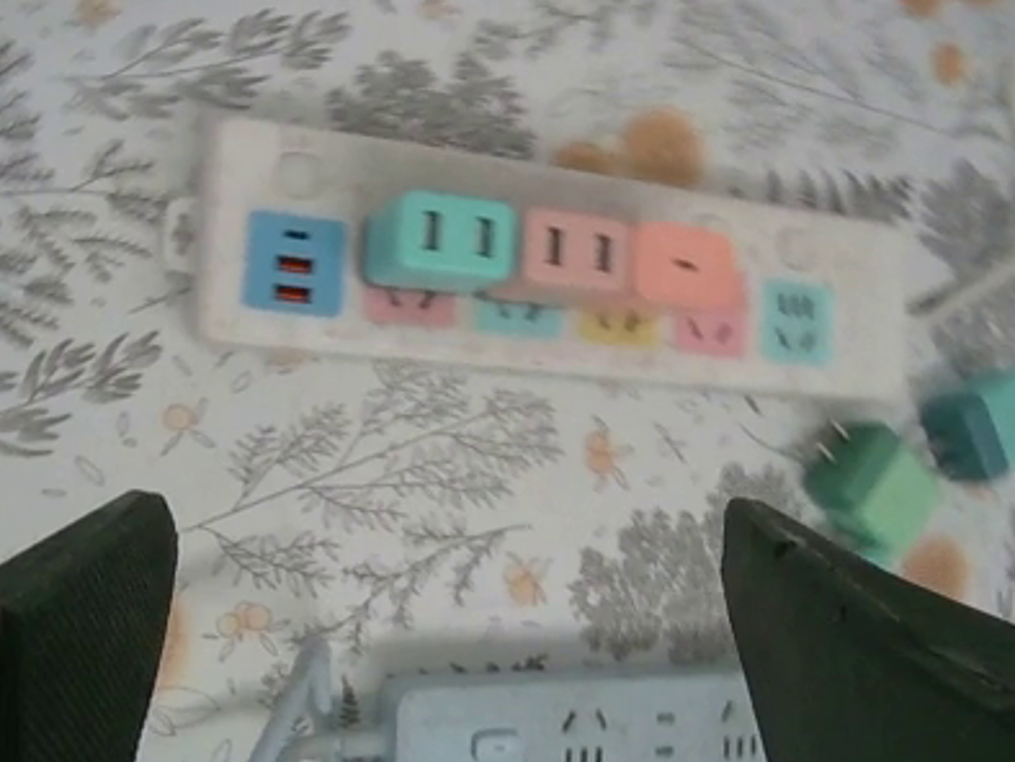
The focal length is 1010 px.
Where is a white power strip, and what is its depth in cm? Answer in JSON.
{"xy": [815, 328], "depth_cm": 42.1}
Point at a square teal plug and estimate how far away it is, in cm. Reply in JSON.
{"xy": [872, 487], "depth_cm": 43.0}
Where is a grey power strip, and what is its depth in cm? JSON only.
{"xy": [483, 740], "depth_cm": 36.1}
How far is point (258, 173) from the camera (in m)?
0.344
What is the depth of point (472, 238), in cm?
32.1
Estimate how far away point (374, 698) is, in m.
0.379
